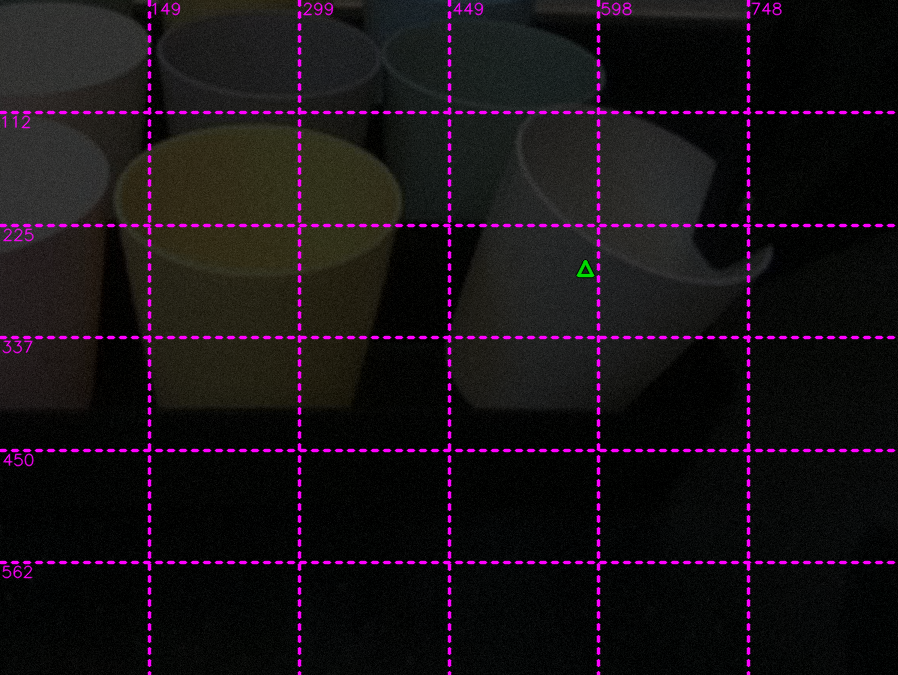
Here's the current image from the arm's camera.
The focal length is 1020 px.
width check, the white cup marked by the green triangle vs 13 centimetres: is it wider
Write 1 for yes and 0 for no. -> 0
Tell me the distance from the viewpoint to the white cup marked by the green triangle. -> It's 25.2 centimetres away.
